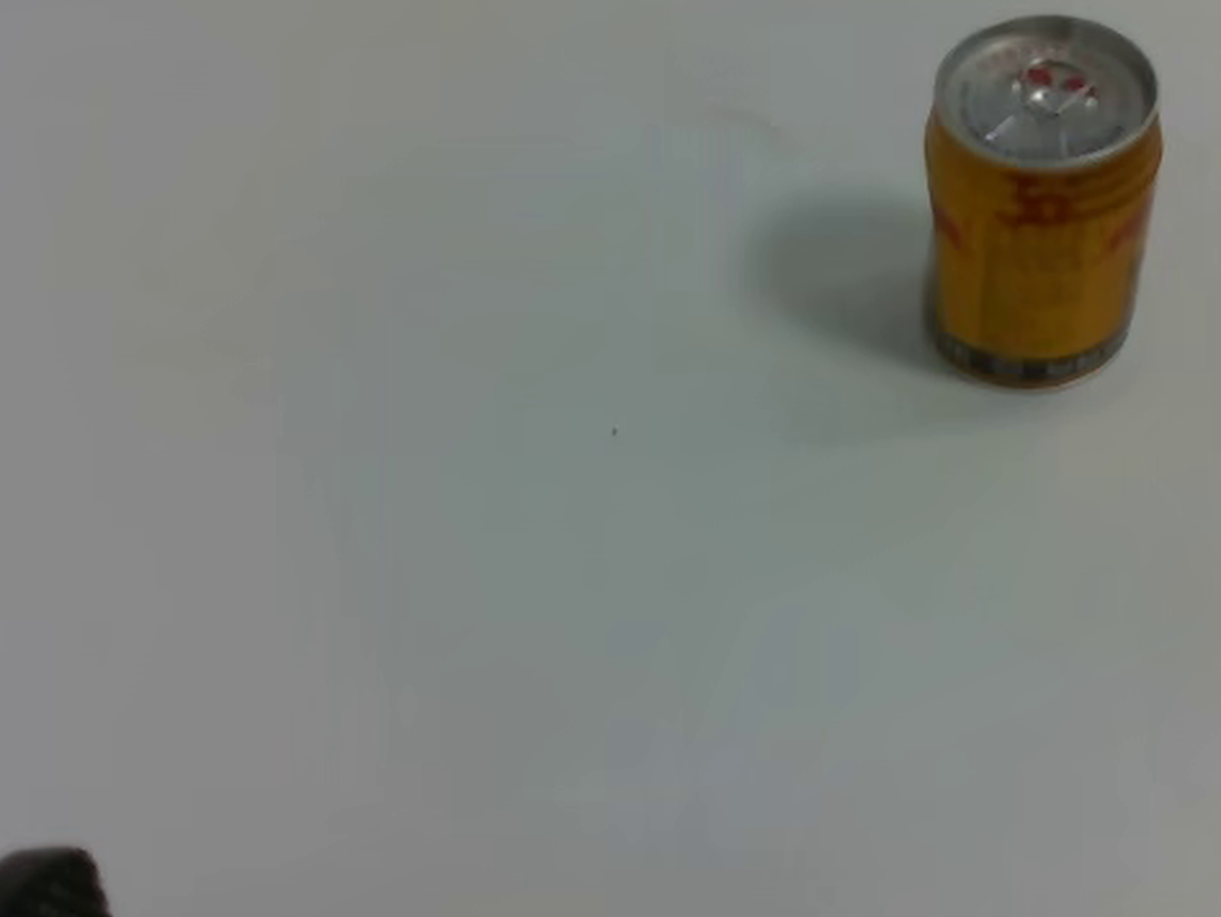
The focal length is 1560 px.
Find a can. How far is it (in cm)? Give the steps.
Pixel: (1041, 132)
Edge pixels: (1043, 16), (1043, 385)
Span in the image = 385 − 16 = 369 px
Physical span ≈ 10.5 cm
Distance = focal length × physical span ÷ span in the image = 1560 × 10.5 ÷ 369 = 44.4 cm
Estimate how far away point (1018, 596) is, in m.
0.422
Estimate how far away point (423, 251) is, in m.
0.515
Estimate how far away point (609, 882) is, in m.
0.376
